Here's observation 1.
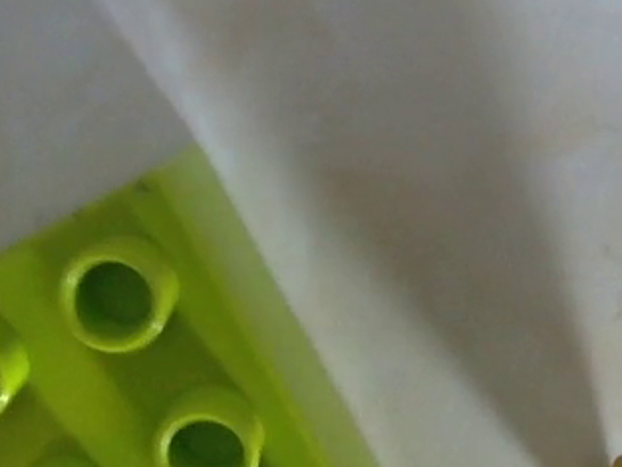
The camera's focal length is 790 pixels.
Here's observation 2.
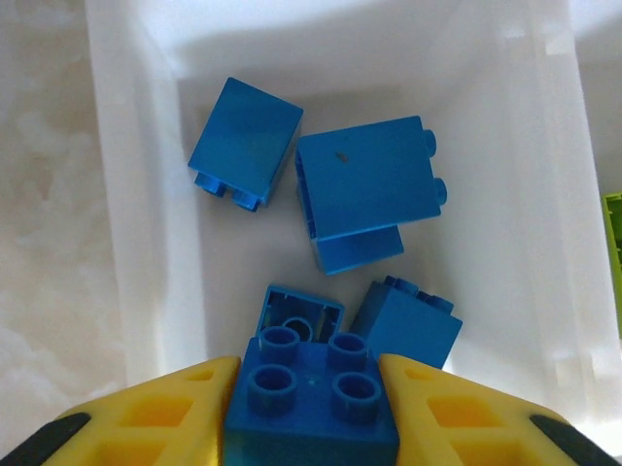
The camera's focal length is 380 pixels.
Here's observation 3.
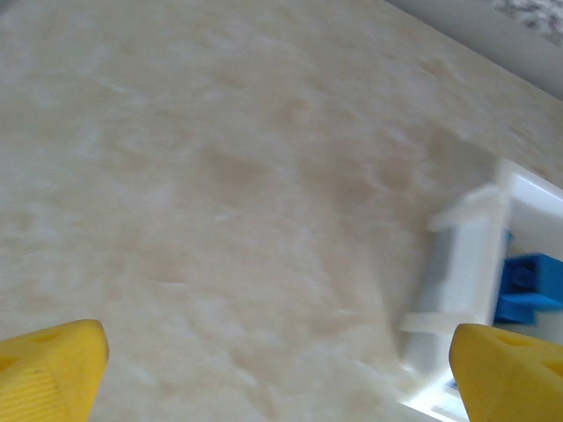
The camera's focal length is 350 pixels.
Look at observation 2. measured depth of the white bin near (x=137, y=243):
100 mm
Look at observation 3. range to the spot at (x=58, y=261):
230 mm
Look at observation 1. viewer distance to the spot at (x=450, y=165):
85 mm
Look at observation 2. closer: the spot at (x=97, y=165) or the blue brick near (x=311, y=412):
the blue brick near (x=311, y=412)
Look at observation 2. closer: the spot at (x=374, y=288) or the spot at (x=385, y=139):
the spot at (x=385, y=139)
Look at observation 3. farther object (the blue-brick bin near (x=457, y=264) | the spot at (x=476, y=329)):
the blue-brick bin near (x=457, y=264)
